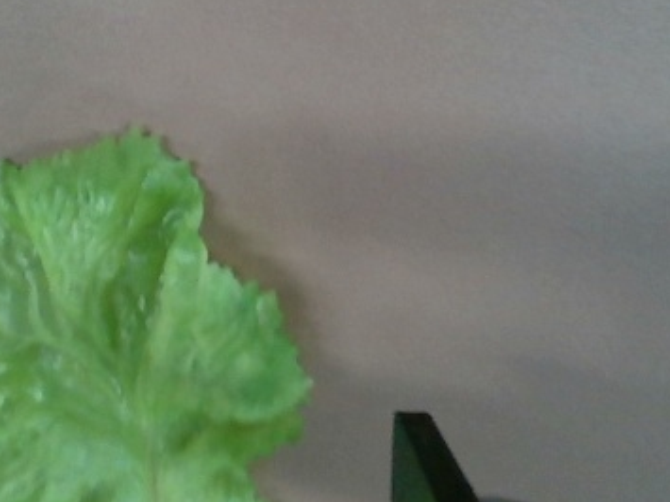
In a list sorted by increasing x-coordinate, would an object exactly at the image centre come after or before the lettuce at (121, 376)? after
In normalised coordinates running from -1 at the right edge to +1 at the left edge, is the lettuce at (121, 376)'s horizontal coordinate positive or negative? positive
